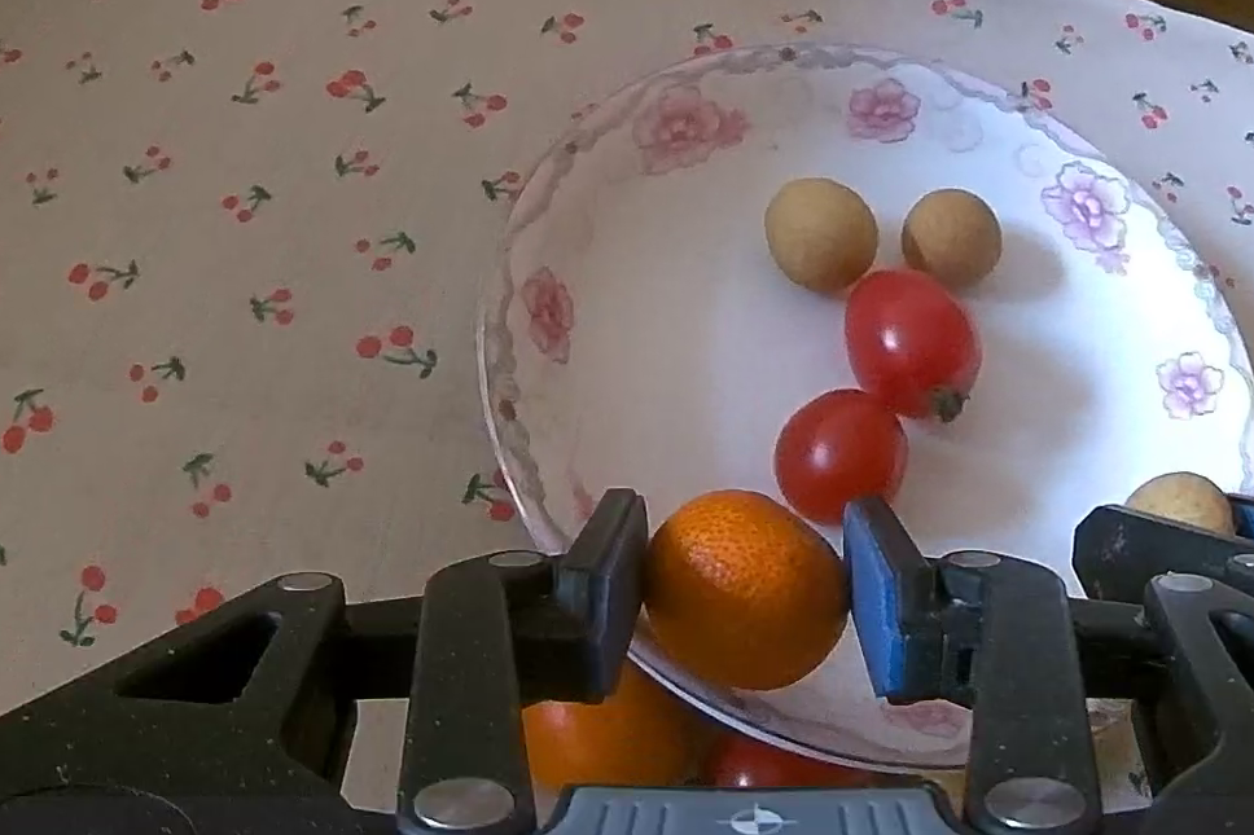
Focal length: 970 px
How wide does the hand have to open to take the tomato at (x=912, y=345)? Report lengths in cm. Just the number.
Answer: 3.0
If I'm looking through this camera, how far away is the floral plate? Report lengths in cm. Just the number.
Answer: 22.0
